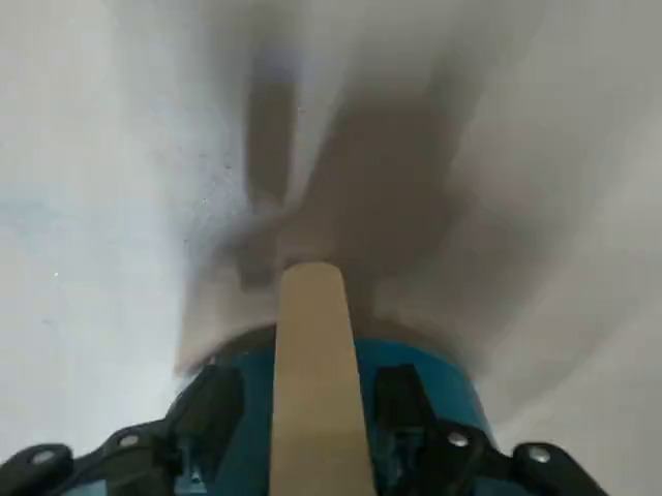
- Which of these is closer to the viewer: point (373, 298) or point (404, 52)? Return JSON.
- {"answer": "point (404, 52)"}
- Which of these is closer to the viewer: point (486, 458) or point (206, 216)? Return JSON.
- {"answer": "point (486, 458)"}
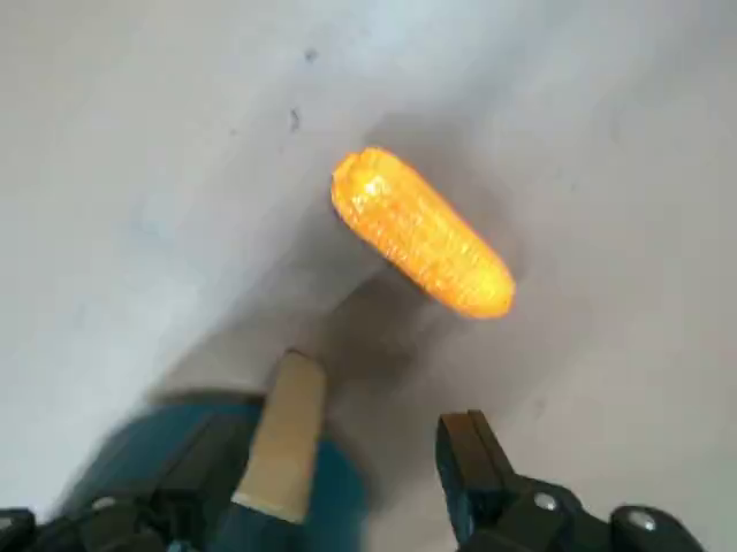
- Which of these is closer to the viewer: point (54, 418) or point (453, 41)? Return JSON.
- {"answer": "point (453, 41)"}
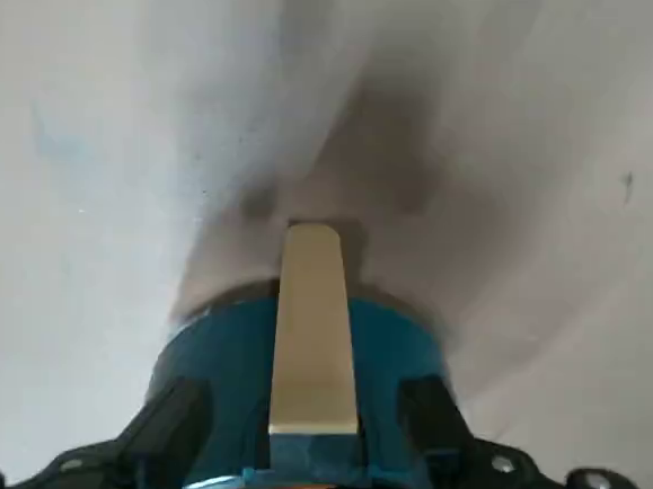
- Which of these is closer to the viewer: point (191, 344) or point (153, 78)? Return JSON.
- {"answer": "point (153, 78)"}
